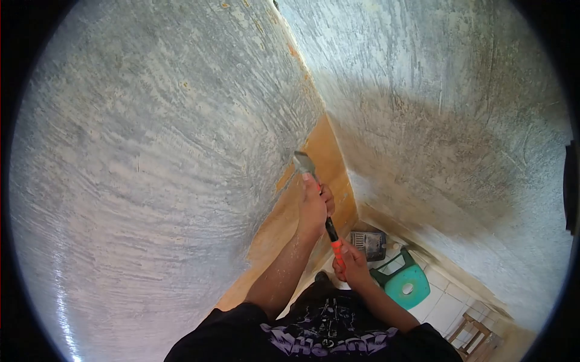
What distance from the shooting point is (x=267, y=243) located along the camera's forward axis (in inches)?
19.63

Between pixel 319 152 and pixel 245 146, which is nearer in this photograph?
pixel 245 146

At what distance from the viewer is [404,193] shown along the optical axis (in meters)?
0.46

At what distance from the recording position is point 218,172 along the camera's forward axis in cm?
26.2

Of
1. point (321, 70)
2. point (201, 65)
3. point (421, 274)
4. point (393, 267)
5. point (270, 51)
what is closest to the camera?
point (201, 65)

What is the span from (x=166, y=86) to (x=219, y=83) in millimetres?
68

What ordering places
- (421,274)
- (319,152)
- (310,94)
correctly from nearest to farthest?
1. (310,94)
2. (319,152)
3. (421,274)

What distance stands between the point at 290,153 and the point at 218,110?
0.596 feet

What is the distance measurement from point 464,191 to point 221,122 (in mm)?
416

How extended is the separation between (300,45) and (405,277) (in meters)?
1.05

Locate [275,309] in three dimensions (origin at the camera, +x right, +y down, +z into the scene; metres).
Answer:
(-0.043, 0.274, 0.352)

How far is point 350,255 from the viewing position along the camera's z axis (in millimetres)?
385

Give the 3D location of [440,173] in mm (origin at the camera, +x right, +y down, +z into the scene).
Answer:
(266, -26, 262)

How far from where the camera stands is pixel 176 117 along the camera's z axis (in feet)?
0.56

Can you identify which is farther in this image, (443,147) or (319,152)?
(319,152)

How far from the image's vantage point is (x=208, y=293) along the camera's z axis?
15.61 inches

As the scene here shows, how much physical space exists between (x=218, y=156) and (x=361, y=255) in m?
0.36

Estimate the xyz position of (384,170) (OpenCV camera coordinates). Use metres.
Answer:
(0.232, -0.045, 0.440)

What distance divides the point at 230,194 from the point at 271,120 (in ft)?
0.47

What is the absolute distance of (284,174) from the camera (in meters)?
0.39

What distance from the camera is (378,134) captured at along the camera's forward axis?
316 millimetres

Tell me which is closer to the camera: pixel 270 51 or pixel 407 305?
pixel 270 51

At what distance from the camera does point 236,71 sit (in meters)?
0.19
